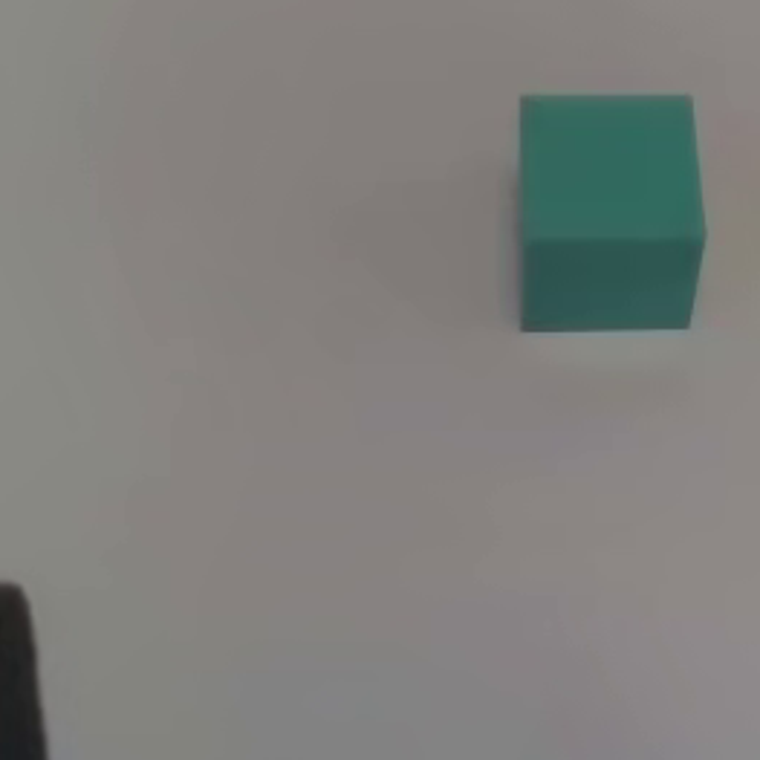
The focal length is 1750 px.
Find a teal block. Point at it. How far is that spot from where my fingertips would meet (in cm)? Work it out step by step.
Where the fingertips would meet: at (604, 637), depth ≈ 12.4 cm
Teal block: at (608, 206), depth ≈ 35.9 cm
Forward = object depth - fingertip depth = 35.9 - 12.4 = 23.5 cm
Right of the fingertips ≈ 0.7 cm
Down from the fingertips ≈ -3.1 cm
Straight-line distance = sqrt(forward^2 + right^2 + down^2) = sqrt(23.5^2 + 0.7^2 + (-3.1)^2) = 23.7 cm
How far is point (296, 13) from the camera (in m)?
0.443
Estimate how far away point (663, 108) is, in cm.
37.4
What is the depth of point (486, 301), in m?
0.394
